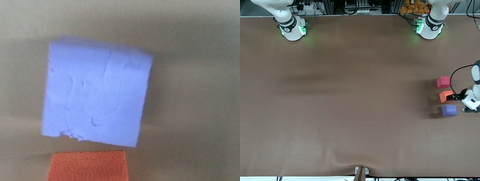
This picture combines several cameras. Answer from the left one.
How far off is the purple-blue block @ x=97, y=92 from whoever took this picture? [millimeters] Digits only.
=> 196
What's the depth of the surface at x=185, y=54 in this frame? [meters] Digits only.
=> 0.255
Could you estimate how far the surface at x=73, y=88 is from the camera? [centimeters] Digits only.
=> 19.4
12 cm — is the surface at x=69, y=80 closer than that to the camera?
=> No.
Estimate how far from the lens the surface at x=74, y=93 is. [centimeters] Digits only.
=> 19.5
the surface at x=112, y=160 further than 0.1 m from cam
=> Yes.
